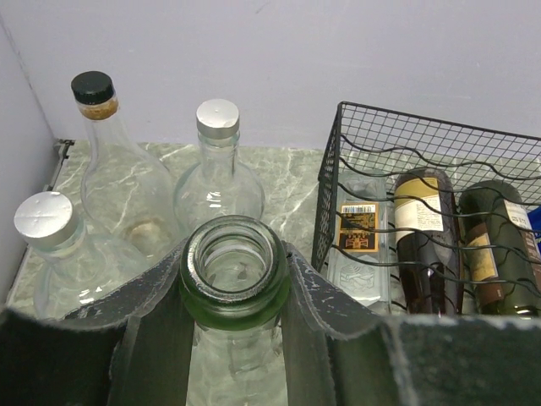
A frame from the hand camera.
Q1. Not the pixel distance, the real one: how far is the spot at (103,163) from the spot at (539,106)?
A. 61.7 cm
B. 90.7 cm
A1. A

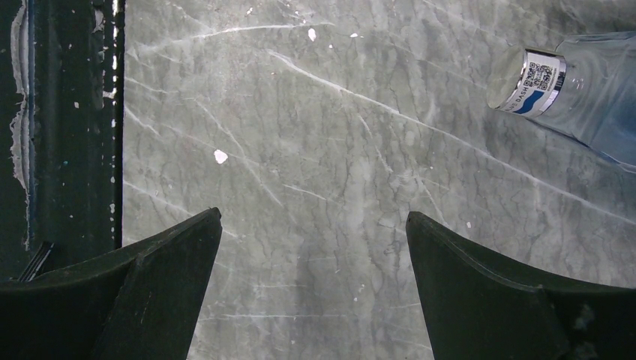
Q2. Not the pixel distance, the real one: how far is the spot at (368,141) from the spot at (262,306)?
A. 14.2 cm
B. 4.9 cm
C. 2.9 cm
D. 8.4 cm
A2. A

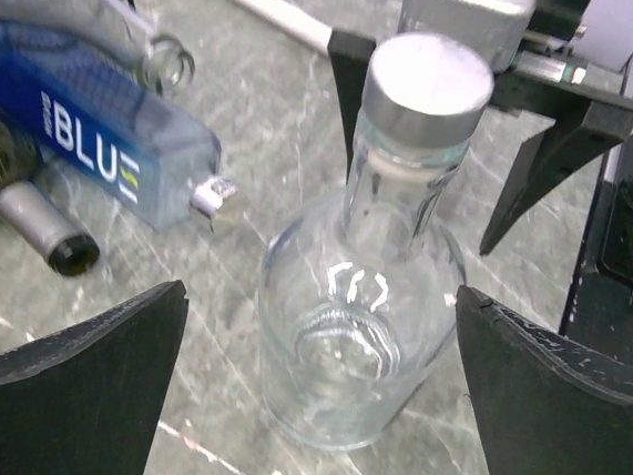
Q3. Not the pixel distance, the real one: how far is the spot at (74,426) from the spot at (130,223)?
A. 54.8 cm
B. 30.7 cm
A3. B

